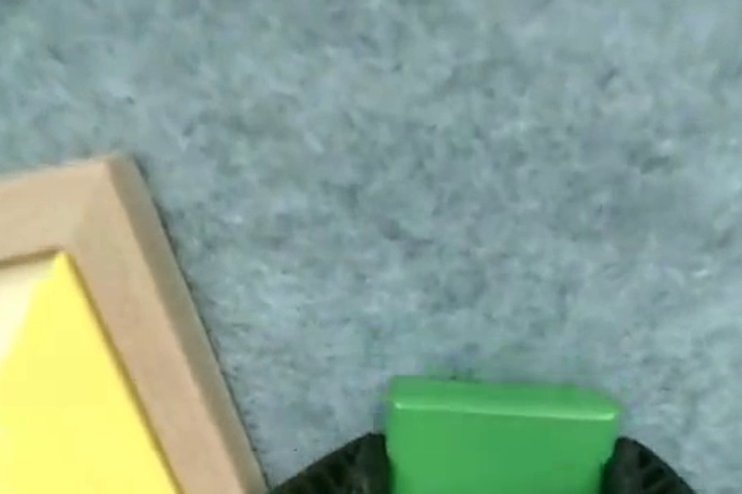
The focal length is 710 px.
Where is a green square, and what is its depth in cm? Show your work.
Position in the image: (496, 466)
Edges: (391, 478), (598, 490)
Apparent size = √((598 − 391)² + (490 − 478)²) = 207 px
Real size ≈ 3.3 cm
Distance from the camera = focal length × real size ÷ apparent size = 710 × 3.3 ÷ 207 = 11.3 cm
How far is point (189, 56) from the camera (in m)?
0.094
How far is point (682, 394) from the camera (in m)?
0.118
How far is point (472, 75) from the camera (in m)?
0.095
